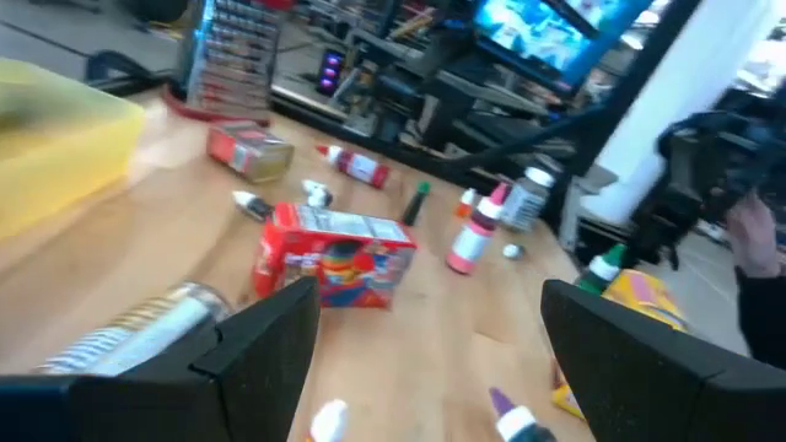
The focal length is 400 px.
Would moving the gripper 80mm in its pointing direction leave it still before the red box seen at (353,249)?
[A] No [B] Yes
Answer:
B
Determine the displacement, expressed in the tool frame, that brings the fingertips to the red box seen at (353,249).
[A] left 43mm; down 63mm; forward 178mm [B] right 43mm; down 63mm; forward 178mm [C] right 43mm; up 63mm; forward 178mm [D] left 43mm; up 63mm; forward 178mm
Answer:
A
